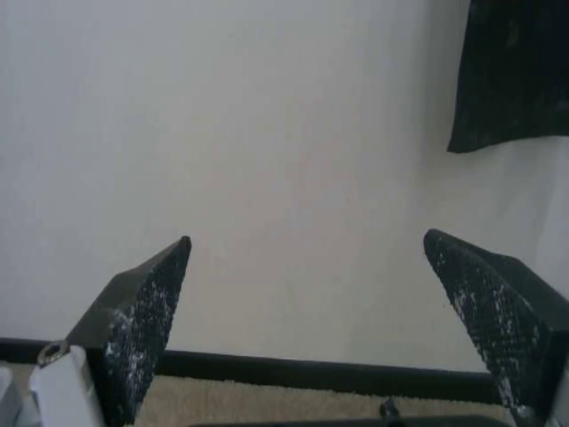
1. From the camera, how far is pixel (467, 385), in millimetres?
586 mm
2. Estimate how far from the lens pixel (428, 274) is. In millimetres, please.
535 mm
3. How far away from the viewer does pixel (393, 399) sit, in millimetres?
603 mm
4. What's the depth of pixel (120, 204) in this frame, in millimetres?
546 mm
5. Tell me how far into the scene pixel (354, 57) sits, measured from the camera. In millimetres, please.
425 mm
6. What's the as-the-crow-flies distance from pixel (362, 31) to pixel (393, 399), in millimetres?
532 mm
